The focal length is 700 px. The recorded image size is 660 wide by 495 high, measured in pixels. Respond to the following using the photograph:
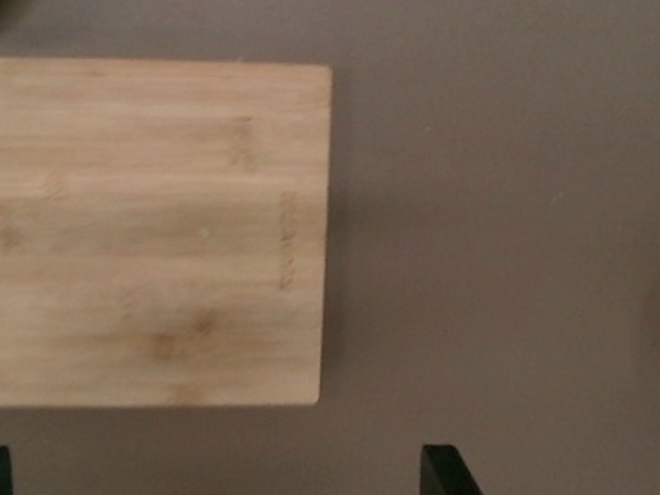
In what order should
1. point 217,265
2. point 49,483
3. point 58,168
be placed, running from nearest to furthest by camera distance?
point 58,168
point 217,265
point 49,483

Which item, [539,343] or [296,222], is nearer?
[296,222]

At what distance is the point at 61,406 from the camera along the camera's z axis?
19.16 inches

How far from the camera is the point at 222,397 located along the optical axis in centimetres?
49.1

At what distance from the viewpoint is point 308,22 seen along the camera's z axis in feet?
1.468

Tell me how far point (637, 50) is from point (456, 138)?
13.8cm

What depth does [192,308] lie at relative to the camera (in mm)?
471

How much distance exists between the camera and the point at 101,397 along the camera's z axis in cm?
47.8

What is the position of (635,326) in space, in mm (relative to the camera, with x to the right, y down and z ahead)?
(225, 57, 542)

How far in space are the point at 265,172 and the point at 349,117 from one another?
0.069 metres

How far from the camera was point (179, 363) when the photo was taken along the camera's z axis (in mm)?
480

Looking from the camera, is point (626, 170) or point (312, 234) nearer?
point (312, 234)

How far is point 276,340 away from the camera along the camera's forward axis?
48.7cm

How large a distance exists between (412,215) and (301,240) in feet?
0.267

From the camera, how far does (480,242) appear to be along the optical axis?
1.659 feet

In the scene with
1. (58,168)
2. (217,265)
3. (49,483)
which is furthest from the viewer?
(49,483)

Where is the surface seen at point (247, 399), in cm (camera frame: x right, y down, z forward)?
(-5.9, 10.7, 49.5)

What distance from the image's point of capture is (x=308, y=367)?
1.628 ft

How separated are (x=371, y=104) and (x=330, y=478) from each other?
0.279 m

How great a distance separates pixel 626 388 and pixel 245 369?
29.1 centimetres

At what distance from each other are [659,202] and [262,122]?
11.55 inches

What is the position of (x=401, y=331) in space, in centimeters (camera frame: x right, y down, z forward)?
(5.0, 6.0, 51.3)

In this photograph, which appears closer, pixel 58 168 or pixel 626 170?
pixel 58 168
